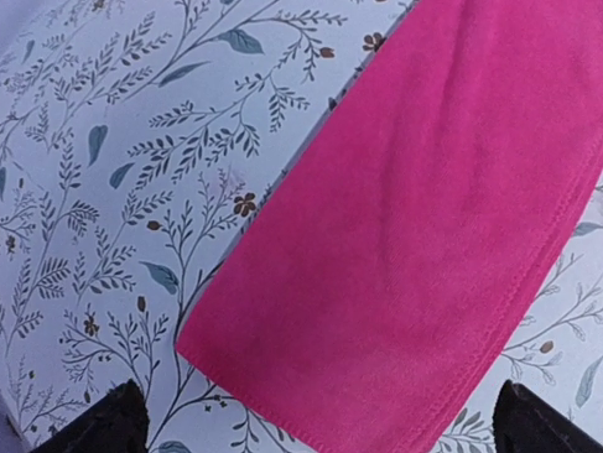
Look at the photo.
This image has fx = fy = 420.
Operator: distance from camera to the point at 133,50?
A: 0.084 metres
B: 0.291 metres
C: 0.045 metres
D: 0.156 metres
Robot: B
Operator: How far is the point at 10,57 from the point at 419,212?
A: 0.416 metres
B: 0.213 metres
Robot: A
Operator: How far away from the viewer does the point at 156,172 sit?
A: 0.126 metres
B: 0.183 metres
C: 0.265 metres
Robot: C
Operator: Please tell me the depth of the point at 422,318 as seen from the camera.
A: 0.118 metres
B: 0.367 metres
C: 0.067 metres
D: 0.208 metres
Robot: D
Operator: Judging from the image, how far is the point at 133,50 from the point at 254,118?
A: 0.301 metres
B: 0.130 metres
C: 0.197 metres
Robot: B
